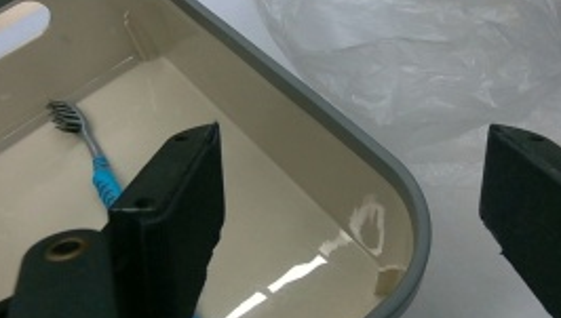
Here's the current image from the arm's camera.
The point at (214, 60) has a depth from the camera of 9.7 inches.
The camera sees the bin at (376, 167) at a depth of 6.8 inches.
The bin at (376, 167) and the blue-handled toothbrush at (95, 159) sit about 7.1 inches from each other.
In the real scene, the point at (207, 137) and the point at (536, 236) are separated by 2.6 inches, point to point.
